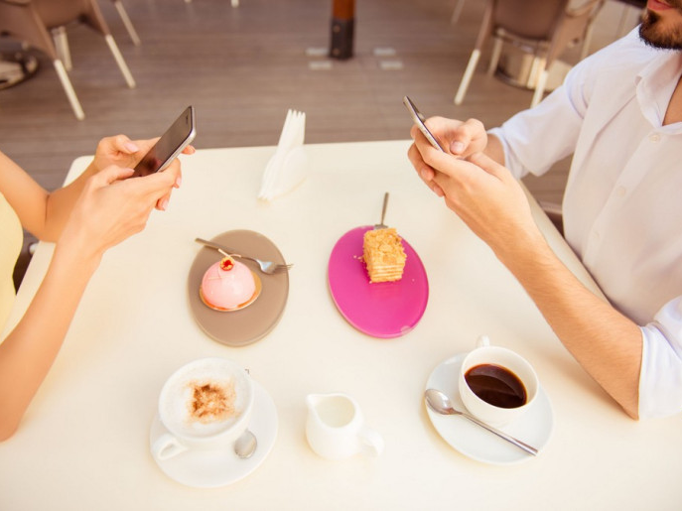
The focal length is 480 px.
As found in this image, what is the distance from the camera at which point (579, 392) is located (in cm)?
92

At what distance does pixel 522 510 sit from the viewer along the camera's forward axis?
77 centimetres

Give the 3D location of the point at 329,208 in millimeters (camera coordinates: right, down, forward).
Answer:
(-32, -122, 1256)

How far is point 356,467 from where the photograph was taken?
80cm

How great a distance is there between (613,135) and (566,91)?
21cm

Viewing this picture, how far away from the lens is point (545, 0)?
2.68 meters

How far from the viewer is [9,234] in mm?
1080

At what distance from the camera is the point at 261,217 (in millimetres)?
1218

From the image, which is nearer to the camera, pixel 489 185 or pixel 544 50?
pixel 489 185

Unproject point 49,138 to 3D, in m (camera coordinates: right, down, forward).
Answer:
(-1.78, -0.71, 2.90)

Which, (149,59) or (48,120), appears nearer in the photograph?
(48,120)

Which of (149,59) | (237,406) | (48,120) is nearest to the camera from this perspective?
(237,406)

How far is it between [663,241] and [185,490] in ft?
3.45

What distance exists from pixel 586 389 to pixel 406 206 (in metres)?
0.60

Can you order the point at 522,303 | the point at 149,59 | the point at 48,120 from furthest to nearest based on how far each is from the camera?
the point at 149,59
the point at 48,120
the point at 522,303

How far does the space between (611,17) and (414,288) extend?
4.85 m

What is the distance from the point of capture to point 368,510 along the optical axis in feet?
2.50

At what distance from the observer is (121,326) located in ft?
3.21

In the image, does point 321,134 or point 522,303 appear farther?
point 321,134

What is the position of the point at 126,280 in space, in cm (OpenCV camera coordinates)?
(-48, 6, 106)

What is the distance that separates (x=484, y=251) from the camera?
3.85 ft

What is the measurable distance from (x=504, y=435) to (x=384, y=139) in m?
2.41

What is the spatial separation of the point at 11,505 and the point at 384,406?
2.02 ft
